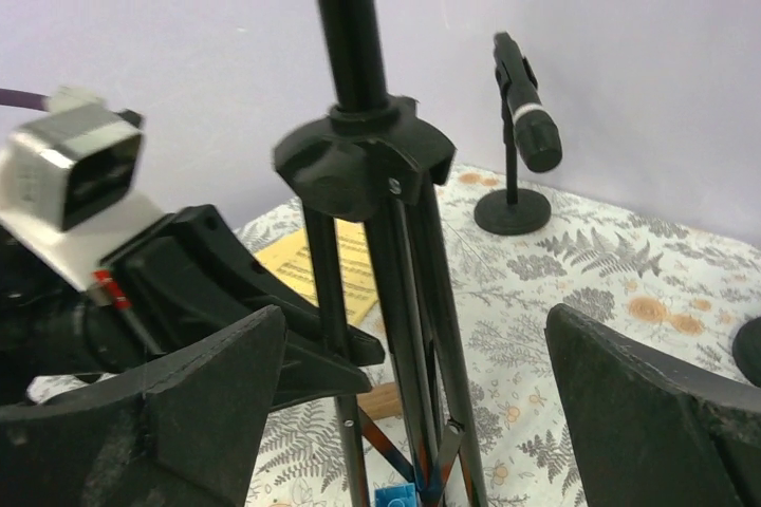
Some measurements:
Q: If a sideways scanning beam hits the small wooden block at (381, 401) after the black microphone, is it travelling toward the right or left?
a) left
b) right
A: a)
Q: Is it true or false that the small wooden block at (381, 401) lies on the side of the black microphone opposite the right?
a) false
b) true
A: b)
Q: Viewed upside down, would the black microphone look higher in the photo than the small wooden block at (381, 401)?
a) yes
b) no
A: b)
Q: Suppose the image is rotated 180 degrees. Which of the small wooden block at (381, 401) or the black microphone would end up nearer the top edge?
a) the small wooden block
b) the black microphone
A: a)
